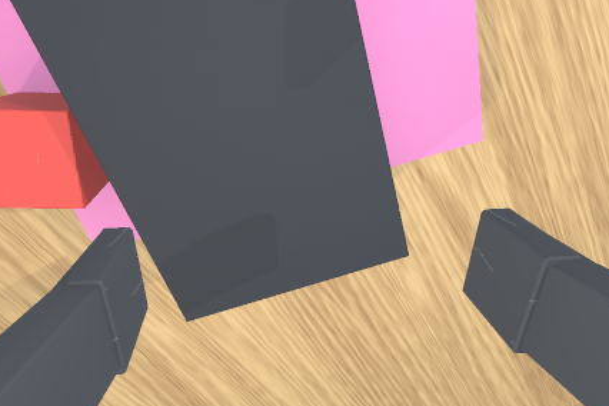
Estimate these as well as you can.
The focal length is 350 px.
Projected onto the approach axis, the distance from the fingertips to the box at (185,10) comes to 0.048 metres.
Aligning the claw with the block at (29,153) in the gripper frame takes 0.103 metres left and 0.010 metres up.
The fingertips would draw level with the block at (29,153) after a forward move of 0.060 metres.
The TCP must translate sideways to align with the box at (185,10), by 0.035 metres left.
